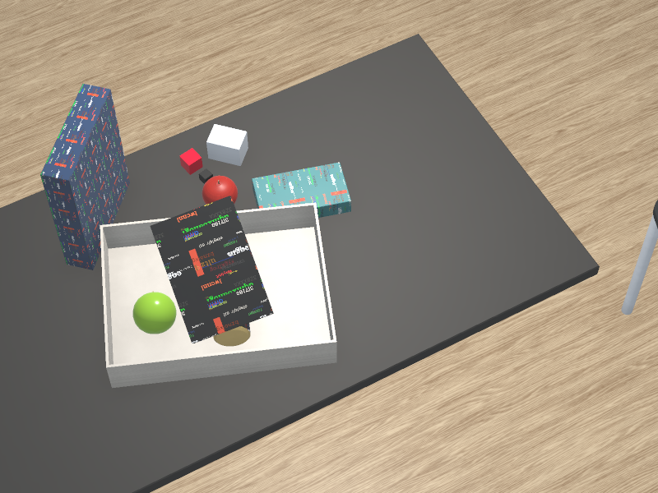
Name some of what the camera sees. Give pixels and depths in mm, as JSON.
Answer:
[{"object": "box", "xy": [305, 189], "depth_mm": 2656}, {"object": "cube", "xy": [191, 161], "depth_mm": 2700}]

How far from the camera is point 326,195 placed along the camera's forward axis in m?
2.648

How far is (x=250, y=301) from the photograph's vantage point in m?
2.436

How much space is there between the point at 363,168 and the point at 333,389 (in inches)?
19.31

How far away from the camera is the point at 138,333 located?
2520 mm

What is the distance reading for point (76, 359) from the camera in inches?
98.16

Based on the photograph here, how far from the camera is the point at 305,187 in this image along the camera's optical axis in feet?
8.720

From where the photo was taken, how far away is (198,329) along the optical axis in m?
2.439

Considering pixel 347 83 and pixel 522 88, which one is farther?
pixel 522 88

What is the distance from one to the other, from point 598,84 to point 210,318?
188.1cm

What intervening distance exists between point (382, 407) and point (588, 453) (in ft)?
1.641

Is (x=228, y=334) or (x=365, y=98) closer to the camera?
(x=228, y=334)

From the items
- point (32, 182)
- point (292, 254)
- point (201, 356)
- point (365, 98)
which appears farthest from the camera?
point (32, 182)

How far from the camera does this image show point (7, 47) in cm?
402.4

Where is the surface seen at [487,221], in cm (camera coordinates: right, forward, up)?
(30.2, 265.8, 4.8)

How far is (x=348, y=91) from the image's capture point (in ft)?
9.305

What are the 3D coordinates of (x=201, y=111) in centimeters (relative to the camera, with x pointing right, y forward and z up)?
(-35.5, 389.0, 37.7)

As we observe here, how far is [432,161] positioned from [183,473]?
0.798 m
